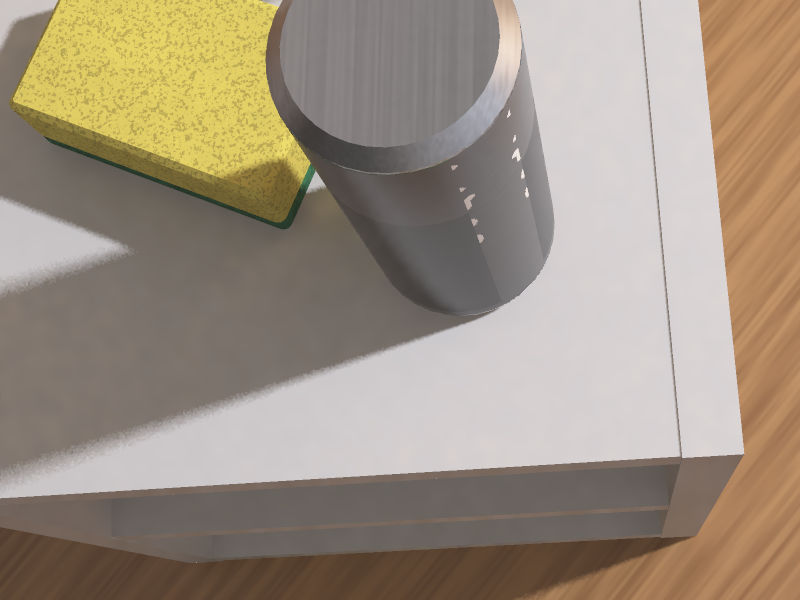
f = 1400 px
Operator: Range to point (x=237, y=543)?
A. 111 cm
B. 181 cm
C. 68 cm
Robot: C
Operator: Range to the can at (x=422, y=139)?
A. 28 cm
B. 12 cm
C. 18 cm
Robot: A
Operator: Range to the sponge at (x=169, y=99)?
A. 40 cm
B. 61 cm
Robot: A
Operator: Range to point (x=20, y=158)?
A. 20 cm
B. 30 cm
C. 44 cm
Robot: C
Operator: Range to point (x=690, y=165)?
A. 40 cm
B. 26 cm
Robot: A
